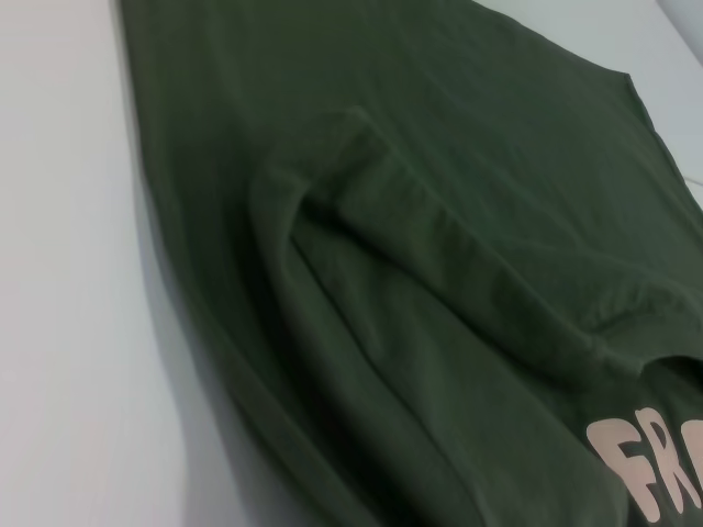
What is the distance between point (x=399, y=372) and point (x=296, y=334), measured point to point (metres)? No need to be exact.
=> around 0.04 metres
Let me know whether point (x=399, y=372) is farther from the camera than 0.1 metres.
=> yes
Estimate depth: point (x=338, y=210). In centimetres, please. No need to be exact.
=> around 27 centimetres
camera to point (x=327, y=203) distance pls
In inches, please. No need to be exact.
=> around 11 inches
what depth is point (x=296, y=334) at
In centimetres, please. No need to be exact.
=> around 23 centimetres
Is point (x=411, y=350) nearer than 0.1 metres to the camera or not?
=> no
